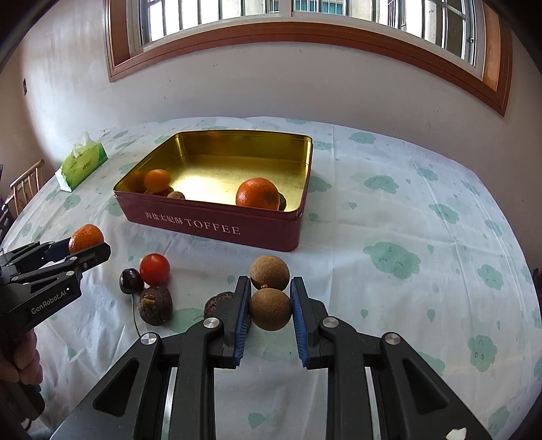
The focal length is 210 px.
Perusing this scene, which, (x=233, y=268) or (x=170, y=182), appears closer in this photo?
(x=233, y=268)

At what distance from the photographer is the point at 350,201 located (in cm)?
25.6

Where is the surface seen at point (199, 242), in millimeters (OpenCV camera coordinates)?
(-75, 14, 213)

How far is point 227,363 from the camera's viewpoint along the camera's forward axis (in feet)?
0.211

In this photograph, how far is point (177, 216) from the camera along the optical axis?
0.202 metres

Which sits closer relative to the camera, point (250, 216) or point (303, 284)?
point (303, 284)

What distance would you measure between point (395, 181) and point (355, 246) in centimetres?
17.4

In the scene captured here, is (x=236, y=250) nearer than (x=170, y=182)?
Yes

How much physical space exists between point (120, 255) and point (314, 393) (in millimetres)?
243

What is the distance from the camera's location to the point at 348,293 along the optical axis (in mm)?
171

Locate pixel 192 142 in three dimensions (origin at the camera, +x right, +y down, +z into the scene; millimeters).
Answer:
(-136, -155, 329)

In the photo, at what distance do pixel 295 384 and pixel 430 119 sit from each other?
0.707 meters

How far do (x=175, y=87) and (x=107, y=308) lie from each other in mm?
742

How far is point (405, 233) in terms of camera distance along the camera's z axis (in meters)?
0.218

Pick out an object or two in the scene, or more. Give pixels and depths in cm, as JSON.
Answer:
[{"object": "small brown longan", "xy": [270, 308], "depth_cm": 9.9}, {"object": "dark cherry-like fruit", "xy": [131, 280], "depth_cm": 15.7}]

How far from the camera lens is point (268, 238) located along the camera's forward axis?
7.69 inches

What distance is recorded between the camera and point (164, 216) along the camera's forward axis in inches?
8.21

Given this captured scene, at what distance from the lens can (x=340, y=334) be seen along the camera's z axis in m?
0.069
